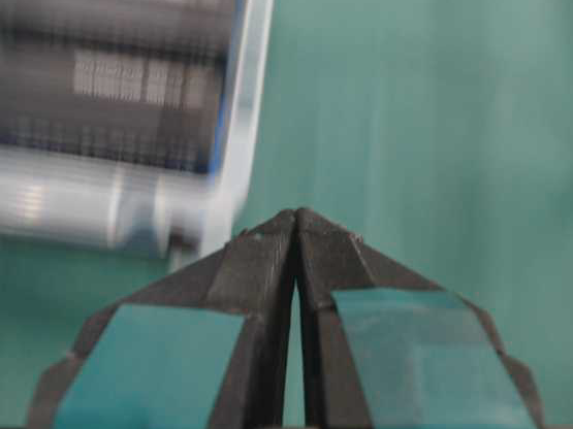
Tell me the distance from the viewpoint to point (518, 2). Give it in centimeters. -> About 58.5 cm
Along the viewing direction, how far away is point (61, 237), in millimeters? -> About 443 mm
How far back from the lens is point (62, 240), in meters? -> About 0.442 m
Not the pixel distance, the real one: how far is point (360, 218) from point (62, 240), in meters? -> About 0.211 m
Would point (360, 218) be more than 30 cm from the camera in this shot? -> Yes
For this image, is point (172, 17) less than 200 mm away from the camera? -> No
